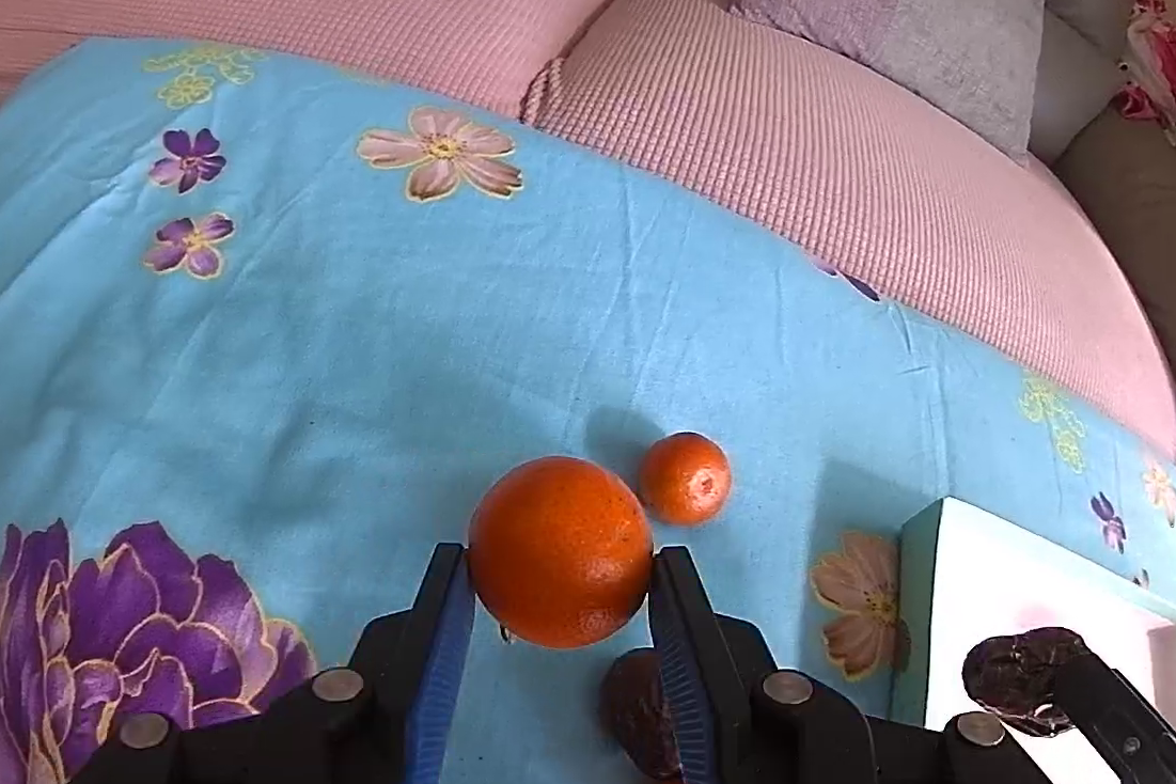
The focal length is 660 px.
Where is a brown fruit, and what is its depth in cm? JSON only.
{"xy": [634, 709], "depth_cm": 18.3}
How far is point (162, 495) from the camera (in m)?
0.195
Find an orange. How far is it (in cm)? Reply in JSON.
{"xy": [557, 541], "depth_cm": 10.9}
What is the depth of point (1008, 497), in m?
0.306
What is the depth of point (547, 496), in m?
0.113
